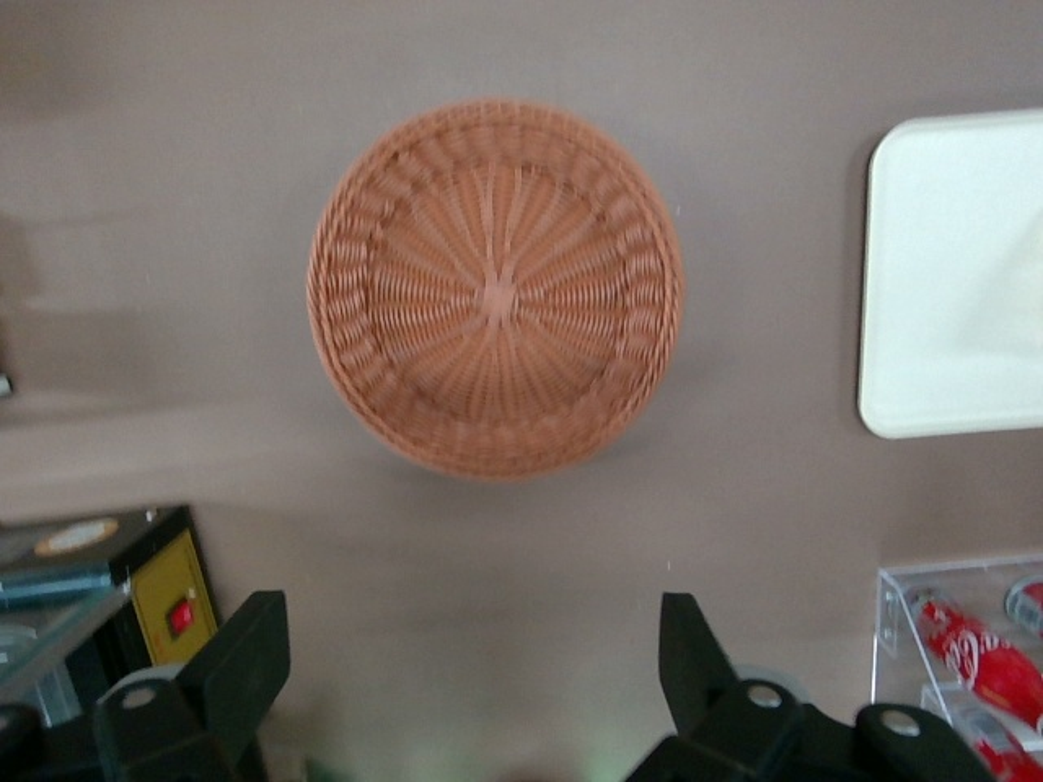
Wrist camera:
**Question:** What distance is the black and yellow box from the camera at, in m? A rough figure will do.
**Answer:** It's 0.47 m away.

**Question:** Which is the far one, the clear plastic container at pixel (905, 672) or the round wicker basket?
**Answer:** The clear plastic container is farther.

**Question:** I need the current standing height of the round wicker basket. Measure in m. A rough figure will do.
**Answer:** I'd say 0.05 m.

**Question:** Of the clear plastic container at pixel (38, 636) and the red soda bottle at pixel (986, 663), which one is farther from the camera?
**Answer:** The red soda bottle sits farther back.

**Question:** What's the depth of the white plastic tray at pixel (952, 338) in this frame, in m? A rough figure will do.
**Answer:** Looks like 0.55 m.

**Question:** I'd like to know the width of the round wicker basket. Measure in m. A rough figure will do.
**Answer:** My estimate is 0.29 m.

